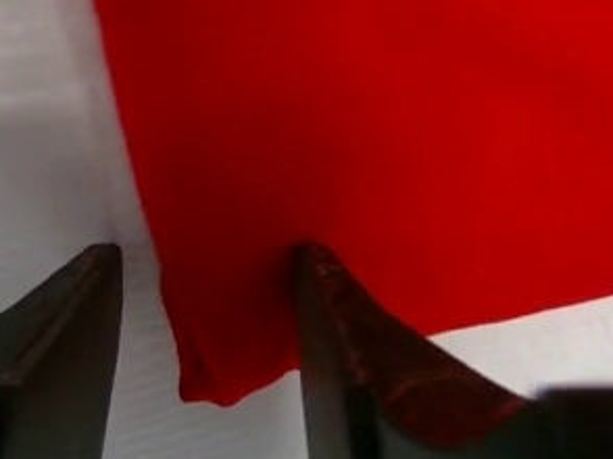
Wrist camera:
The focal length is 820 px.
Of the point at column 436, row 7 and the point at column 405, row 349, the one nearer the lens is the point at column 405, row 349.
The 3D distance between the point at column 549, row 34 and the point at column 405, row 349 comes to 3.2 in.
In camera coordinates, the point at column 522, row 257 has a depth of 6.5 in.
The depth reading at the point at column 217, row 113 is 5.5 in.
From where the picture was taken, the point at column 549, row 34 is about 5.9 in away.
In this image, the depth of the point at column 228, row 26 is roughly 5.3 in.
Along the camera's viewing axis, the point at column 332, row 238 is 6.0 in out.
